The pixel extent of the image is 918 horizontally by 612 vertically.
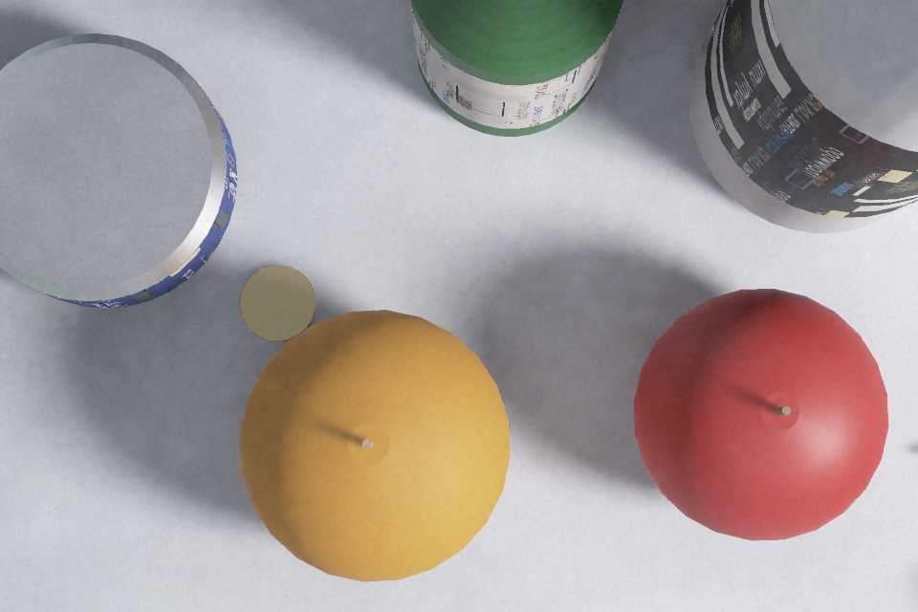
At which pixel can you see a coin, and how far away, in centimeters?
[277,302], 59.0 centimeters

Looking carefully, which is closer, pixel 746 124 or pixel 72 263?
pixel 746 124

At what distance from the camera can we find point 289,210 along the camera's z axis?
59.4 centimetres

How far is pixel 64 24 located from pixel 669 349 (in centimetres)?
23.1

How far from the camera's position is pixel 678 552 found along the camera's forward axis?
585 millimetres

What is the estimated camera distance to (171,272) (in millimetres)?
561

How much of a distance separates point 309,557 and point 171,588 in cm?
7.4

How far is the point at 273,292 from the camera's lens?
23.23 inches

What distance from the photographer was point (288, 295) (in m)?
0.590

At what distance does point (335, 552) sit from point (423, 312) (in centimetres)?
10.1

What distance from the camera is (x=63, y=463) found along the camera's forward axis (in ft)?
1.928

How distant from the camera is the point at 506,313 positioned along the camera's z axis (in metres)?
0.591

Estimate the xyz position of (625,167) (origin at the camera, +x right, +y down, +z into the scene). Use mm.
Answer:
(55, -46, 595)

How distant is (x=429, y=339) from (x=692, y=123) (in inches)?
5.00

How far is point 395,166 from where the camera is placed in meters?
0.595

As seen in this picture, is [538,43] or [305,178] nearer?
[538,43]

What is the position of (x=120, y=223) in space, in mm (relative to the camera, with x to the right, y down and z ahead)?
(-105, -26, 559)

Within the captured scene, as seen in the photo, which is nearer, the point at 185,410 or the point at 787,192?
the point at 787,192
